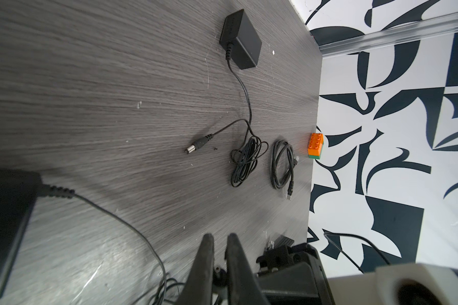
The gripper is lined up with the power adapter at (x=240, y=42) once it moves 2.7 cm right and 9.9 cm up.
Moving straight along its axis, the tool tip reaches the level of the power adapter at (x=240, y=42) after 15.5 cm.
